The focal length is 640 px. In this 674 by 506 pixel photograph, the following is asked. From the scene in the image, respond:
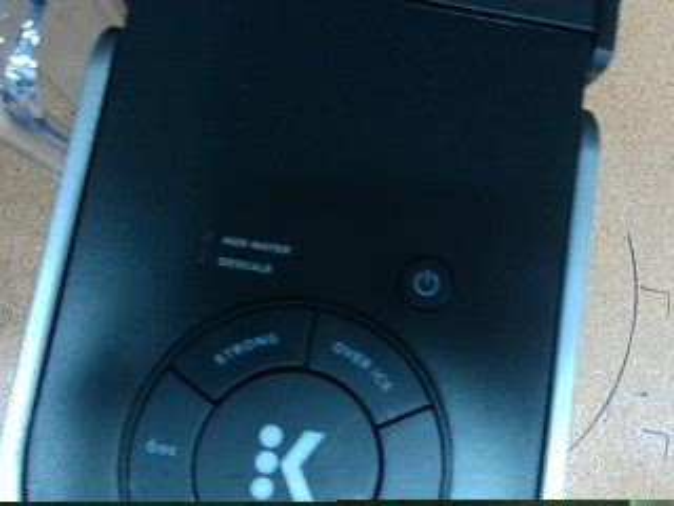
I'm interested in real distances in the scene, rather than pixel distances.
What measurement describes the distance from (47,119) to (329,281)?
112mm

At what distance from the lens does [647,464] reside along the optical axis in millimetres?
445

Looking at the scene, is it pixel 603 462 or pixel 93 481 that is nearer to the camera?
pixel 93 481

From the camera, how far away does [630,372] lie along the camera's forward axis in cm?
45.1

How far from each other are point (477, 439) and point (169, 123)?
0.315 feet

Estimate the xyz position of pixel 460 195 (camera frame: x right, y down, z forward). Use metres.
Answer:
(0.025, -0.013, 0.146)

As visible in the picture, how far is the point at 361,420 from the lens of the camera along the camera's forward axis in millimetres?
137

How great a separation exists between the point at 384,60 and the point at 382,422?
8.1 cm

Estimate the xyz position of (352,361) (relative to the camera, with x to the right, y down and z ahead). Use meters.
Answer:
(0.001, 0.023, 0.138)

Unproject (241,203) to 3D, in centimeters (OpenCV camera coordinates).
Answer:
(-2.3, -1.1, 14.2)

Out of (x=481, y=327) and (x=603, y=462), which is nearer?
(x=481, y=327)

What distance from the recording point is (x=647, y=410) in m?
0.449

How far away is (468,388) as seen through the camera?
140 mm

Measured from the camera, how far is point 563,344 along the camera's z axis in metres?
0.143

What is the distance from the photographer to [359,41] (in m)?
0.148

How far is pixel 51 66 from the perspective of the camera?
18.9 centimetres

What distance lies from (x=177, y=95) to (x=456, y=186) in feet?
0.214

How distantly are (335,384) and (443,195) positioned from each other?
0.048 m

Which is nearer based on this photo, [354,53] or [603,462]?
[354,53]

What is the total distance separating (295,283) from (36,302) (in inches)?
2.15

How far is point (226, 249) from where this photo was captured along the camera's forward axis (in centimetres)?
14.1
